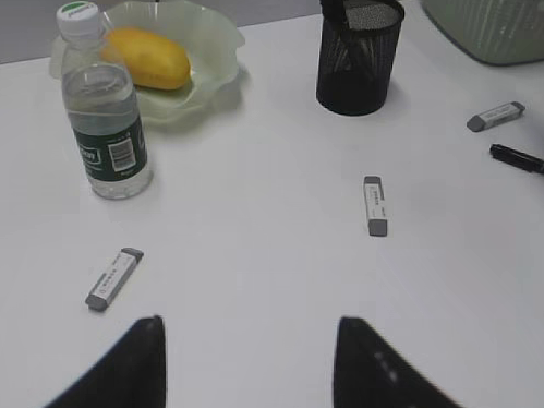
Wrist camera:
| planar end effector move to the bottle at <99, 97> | 114mm left / 4mm up |
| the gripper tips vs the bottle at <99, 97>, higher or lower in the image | lower |
